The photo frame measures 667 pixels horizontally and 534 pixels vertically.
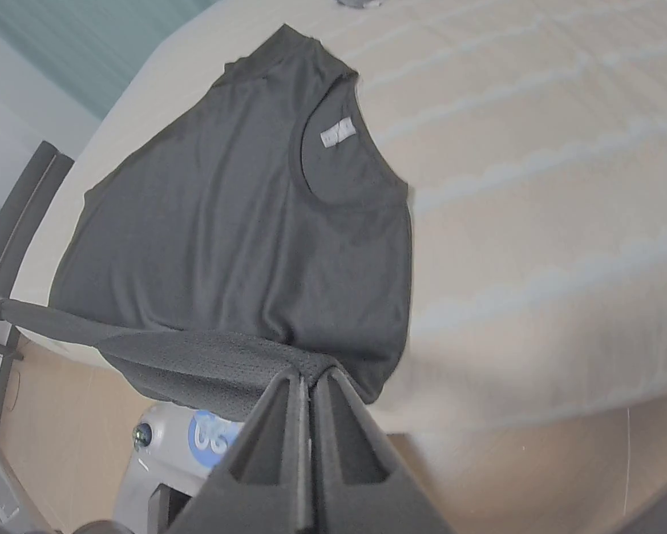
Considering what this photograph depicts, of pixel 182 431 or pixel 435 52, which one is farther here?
pixel 182 431

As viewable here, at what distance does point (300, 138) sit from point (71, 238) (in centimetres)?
55.6

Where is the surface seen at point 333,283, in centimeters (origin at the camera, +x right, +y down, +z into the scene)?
(0.0, 1.1, 19.8)

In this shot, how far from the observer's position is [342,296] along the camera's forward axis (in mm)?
192

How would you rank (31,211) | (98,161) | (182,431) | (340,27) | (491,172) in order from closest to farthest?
(491,172)
(340,27)
(182,431)
(98,161)
(31,211)

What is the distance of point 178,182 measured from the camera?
341 mm

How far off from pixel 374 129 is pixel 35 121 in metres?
2.78

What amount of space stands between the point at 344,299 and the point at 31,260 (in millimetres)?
954

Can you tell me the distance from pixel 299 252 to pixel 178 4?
1911 mm

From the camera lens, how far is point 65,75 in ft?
4.71

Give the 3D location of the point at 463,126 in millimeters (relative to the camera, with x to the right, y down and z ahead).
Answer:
(101, -102, 199)

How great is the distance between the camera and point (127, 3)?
1.05 meters

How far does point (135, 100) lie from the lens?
0.71 metres

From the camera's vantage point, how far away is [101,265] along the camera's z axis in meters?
0.35

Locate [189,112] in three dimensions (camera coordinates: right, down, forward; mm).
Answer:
(-241, -254, 413)

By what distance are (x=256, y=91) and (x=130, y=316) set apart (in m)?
0.32

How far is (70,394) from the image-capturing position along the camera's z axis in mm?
1025

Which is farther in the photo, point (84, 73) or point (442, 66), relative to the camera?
point (84, 73)

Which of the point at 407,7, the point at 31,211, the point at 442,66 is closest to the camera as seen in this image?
the point at 442,66

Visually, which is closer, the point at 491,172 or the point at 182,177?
the point at 491,172

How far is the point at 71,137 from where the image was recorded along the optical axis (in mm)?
1723

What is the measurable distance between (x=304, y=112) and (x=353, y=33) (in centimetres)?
15.2

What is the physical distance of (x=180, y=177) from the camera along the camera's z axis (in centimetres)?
34.4
